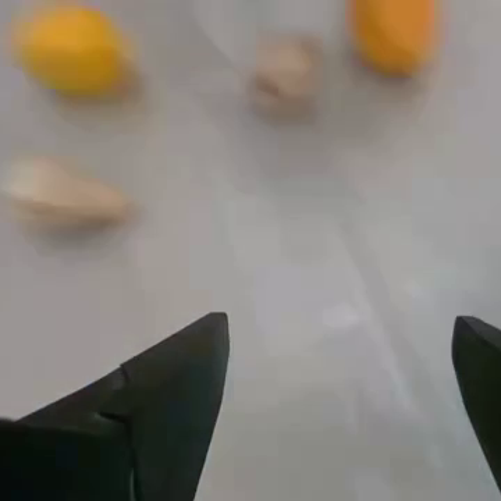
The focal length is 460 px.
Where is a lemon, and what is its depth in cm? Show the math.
Location: (67, 39)
Opposite edges: (16, 50), (124, 50)
Apparent span = 124 - 16 = 108 px
Real span ≈ 6.1 cm
Depth = focal length · real span / apparent span = 460 · 6.1 / 108 = 26.0 cm
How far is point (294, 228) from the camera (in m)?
0.258
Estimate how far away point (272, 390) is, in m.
0.229
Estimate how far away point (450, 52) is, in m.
0.299
